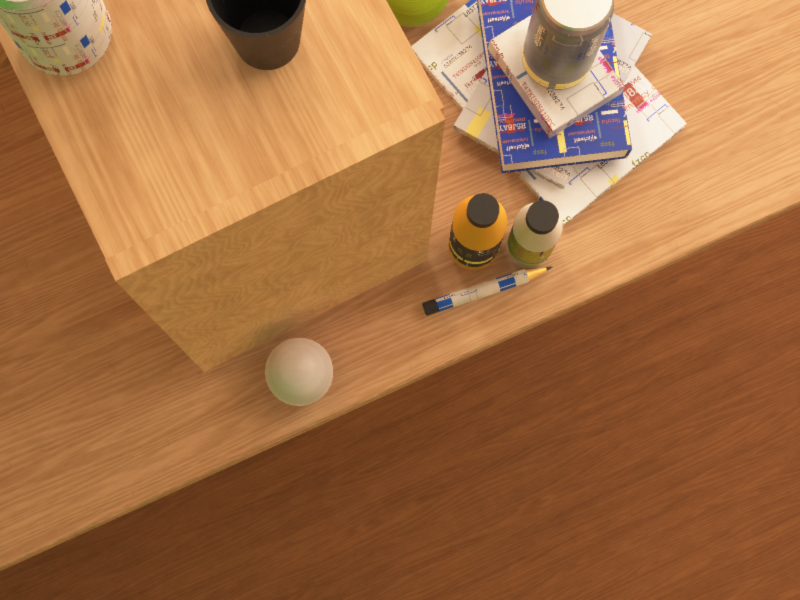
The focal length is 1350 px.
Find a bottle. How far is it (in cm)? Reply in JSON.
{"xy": [477, 231], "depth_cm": 126.3}
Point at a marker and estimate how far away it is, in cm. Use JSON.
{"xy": [481, 290], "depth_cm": 136.4}
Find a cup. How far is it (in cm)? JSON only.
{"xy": [260, 20], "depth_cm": 94.9}
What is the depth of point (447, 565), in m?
2.056
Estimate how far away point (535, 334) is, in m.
2.125
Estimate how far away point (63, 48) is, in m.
0.895
